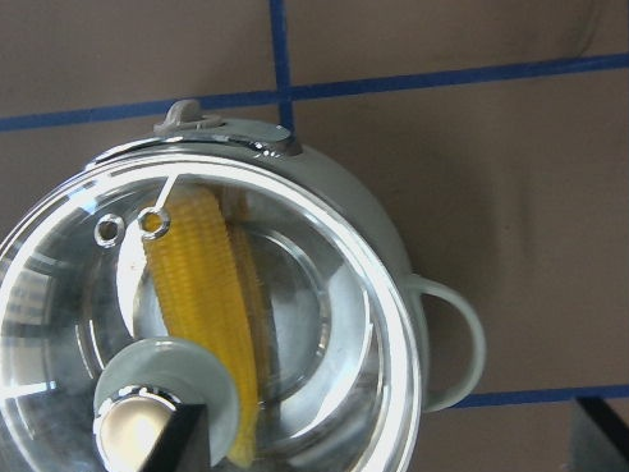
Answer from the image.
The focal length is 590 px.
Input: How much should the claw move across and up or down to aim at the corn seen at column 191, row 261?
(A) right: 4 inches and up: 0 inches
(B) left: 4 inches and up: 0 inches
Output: B
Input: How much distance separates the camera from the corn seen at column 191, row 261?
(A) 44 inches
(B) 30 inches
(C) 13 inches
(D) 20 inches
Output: C
